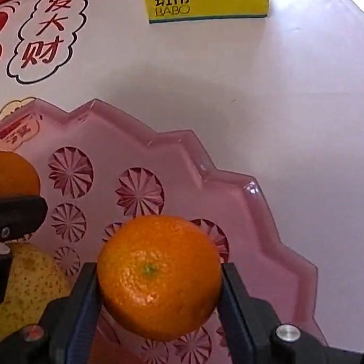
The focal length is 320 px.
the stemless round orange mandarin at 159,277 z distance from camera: 97 millimetres
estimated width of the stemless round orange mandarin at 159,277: 41 millimetres
